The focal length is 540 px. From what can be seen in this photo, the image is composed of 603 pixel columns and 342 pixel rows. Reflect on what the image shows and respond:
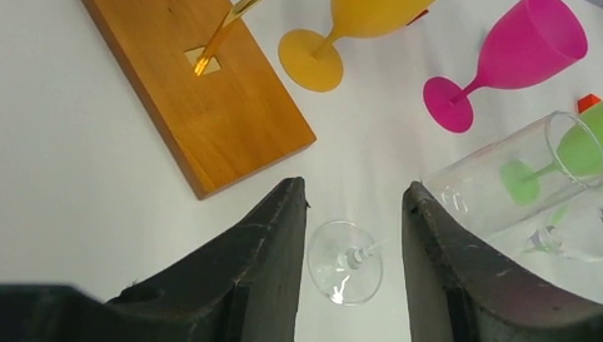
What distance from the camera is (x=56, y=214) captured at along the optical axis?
386 millimetres

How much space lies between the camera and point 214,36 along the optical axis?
44.1 cm

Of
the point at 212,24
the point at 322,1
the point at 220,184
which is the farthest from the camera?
the point at 322,1

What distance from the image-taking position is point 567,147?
0.952 ft

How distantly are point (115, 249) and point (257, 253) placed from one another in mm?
327

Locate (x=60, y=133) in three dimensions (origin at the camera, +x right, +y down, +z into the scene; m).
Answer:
(-0.174, -0.028, 0.408)

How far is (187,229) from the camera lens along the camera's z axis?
424mm

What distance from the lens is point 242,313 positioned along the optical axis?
0.070 meters

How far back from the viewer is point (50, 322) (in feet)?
0.115

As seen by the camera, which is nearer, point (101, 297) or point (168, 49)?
point (101, 297)

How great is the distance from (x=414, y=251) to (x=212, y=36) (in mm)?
369

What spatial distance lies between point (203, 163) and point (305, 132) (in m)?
0.102

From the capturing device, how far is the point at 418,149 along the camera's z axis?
572 millimetres

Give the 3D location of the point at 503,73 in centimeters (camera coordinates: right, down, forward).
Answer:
(20.3, -9.8, 52.2)

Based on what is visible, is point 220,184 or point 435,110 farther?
point 435,110

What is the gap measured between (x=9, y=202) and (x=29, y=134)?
0.168ft

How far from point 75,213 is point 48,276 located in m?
0.045

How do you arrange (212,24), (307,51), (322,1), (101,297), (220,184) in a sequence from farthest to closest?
1. (322,1)
2. (307,51)
3. (212,24)
4. (220,184)
5. (101,297)

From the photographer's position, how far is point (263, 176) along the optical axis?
0.472m

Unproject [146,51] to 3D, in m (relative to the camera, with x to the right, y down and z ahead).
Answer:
(-0.125, -0.097, 0.445)

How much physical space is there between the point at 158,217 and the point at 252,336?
0.356 m

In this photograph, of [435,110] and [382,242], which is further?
[435,110]

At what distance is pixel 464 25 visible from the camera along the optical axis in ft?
2.327
